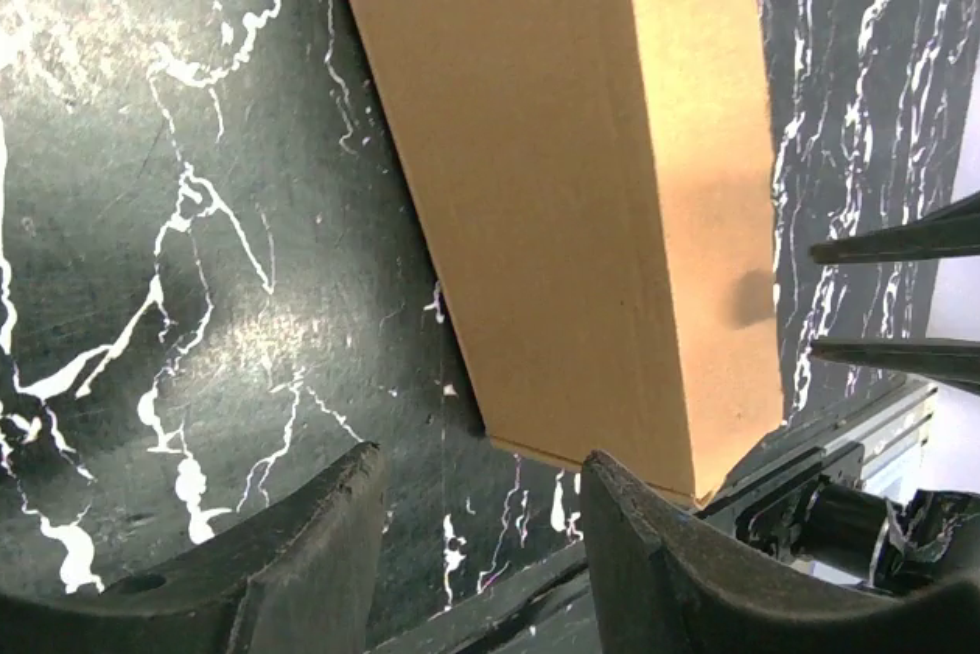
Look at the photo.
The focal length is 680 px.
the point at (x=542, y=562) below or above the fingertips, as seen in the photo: below
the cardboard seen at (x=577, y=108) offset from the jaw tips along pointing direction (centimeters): 8.1
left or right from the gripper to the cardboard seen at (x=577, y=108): right
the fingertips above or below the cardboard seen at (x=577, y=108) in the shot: below
